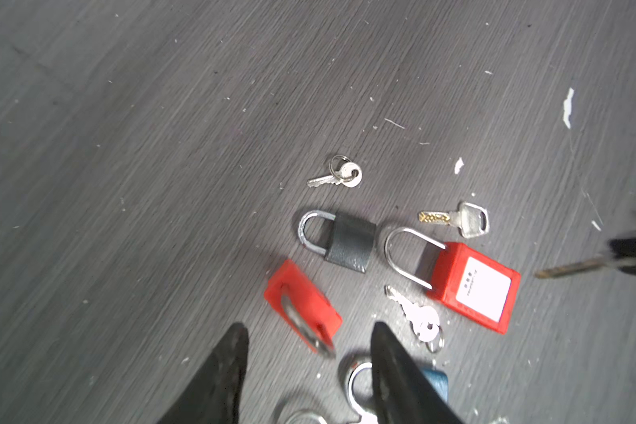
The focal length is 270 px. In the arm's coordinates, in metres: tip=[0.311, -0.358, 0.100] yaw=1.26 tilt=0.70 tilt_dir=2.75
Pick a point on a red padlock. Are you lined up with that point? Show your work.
Red padlock: at (308, 311)
Where the gripper would land if it went straight down: (295, 300)
Error right in the image ≈ 0.005 m
Error up in the image ≈ 0.002 m
Image right, in the arm's axes = (cos(yaw), sin(yaw)) = (cos(1.26), sin(1.26)) = (0.306, 0.952)
Image up, in the arm's axes = (-sin(yaw), cos(yaw)) = (-0.952, 0.306)
Move = error right × image right + error up × image up = 0.005 × (0.306, 0.952) + 0.002 × (-0.952, 0.306) = (0.000, 0.005) m
Goal = tip + move = (0.311, -0.358) + (0.000, 0.005) = (0.311, -0.353) m
Distance to move = √(0.000² + 0.005²) = 0.005 m
Lined up (within 0.02 m)? 0.005 < 0.02, so yes
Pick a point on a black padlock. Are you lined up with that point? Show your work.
Black padlock: at (353, 233)
Where the gripper would land if it went straight down: (295, 300)
Error right in the image ≈ 0.037 m
Error up in the image ≈ 0.040 m
Image right, in the arm's axes = (cos(yaw), sin(yaw)) = (cos(1.26), sin(1.26)) = (0.306, 0.952)
Image up, in the arm's axes = (-sin(yaw), cos(yaw)) = (-0.952, 0.306)
Move = error right × image right + error up × image up = 0.037 × (0.306, 0.952) + 0.040 × (-0.952, 0.306) = (-0.027, 0.047) m
Goal = tip + move = (0.311, -0.358) + (-0.027, 0.047) = (0.284, -0.311) m
Distance to move = √((-0.027)² + 0.047²) = 0.054 m
Lined up (within 0.02 m)? 0.054 ≥ 0.02, so no
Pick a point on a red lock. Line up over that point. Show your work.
Red lock: at (473, 284)
Where the gripper would land if it went straight down: (295, 300)
Error right in the image ≈ 0.111 m
Error up in the image ≈ 0.010 m
Image right, in the arm's axes = (cos(yaw), sin(yaw)) = (cos(1.26), sin(1.26)) = (0.306, 0.952)
Image up, in the arm's axes = (-sin(yaw), cos(yaw)) = (-0.952, 0.306)
Move = error right × image right + error up × image up = 0.111 × (0.306, 0.952) + 0.010 × (-0.952, 0.306) = (0.024, 0.109) m
Goal = tip + move = (0.311, -0.358) + (0.024, 0.109) = (0.335, -0.249) m
Distance to move = √(0.024² + 0.109²) = 0.112 m
Lined up before moving (within 0.02 m)? 0.112 ≥ 0.02, so no
